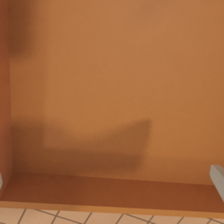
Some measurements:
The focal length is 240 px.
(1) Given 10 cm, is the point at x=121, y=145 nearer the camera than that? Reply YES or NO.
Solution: NO.
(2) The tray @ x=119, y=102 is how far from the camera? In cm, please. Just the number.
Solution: 17.5
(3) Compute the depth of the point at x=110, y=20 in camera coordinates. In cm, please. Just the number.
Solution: 15.1
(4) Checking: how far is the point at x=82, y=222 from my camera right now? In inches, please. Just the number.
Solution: 8.9
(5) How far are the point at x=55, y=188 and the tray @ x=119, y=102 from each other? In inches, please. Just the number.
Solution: 3.2
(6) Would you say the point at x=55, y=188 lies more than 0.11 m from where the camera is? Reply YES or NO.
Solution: YES.
